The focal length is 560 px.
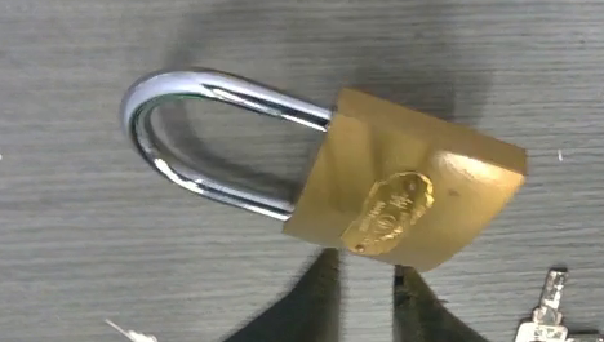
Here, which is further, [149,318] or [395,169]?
[149,318]

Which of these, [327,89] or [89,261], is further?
[89,261]

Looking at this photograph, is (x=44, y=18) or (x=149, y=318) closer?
(x=44, y=18)

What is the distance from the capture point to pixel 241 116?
0.567 ft

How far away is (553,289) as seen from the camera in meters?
0.193

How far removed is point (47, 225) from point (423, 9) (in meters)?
0.141

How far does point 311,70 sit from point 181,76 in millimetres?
37

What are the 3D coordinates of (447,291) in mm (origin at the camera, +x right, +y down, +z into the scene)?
(54, 44, 198)

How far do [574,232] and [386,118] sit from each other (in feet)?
0.314

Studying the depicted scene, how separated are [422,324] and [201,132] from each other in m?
0.102

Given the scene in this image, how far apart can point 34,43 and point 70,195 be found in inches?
1.94

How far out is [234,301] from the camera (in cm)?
20.8

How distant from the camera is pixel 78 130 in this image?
0.591 feet

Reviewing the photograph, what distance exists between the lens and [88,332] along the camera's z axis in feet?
0.725

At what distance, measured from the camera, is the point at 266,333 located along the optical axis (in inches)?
3.67

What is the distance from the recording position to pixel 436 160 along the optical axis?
133 mm

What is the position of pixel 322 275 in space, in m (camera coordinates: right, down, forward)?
(0.005, 0.025, 0.133)

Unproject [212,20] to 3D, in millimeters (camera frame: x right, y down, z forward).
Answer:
(-24, -41, 160)

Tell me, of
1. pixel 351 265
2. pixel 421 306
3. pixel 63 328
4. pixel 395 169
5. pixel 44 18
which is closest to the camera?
pixel 421 306

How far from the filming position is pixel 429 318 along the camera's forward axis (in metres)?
0.099

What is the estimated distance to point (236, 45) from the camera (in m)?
0.163

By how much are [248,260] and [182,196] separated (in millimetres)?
32

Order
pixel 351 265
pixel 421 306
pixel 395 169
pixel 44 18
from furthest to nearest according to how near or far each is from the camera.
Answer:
pixel 351 265 → pixel 44 18 → pixel 395 169 → pixel 421 306
